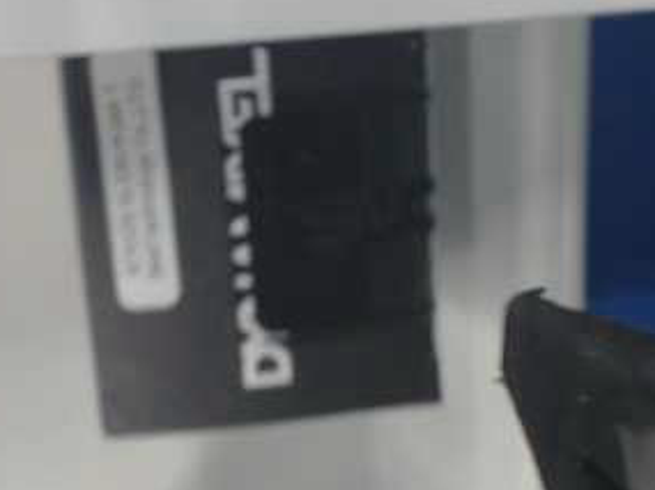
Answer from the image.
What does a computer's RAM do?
Holds data in use temporarily
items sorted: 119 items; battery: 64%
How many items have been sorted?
119 items have been sorted.
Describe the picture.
A blurry close-up shows a dark rectangular item with white lettering and a pale label against a whitish surface, with a black gripper part at the lower right and a blue area at the right edge.
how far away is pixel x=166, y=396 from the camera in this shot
Approximately 19.8cm.
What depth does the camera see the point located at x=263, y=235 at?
It's 19.4cm away.
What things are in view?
Dark rectangular item with a pale label, black gripper part, whitish surface, blue area
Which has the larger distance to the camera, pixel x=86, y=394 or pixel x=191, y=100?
Pixel x=86, y=394 is farther.
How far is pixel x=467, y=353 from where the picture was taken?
24.6cm from the camera.
